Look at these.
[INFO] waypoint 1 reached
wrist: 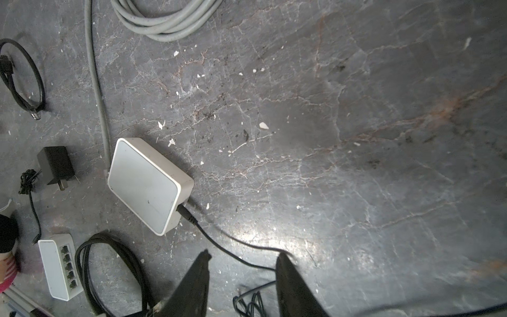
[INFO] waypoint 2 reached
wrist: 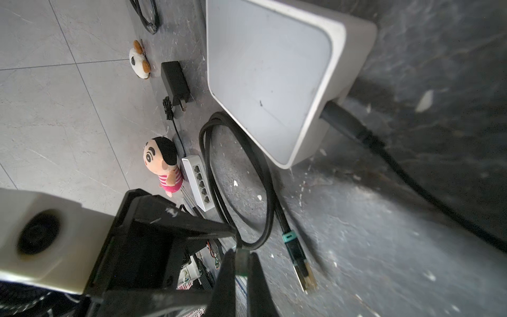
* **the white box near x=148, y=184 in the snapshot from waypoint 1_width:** 2.9 inches
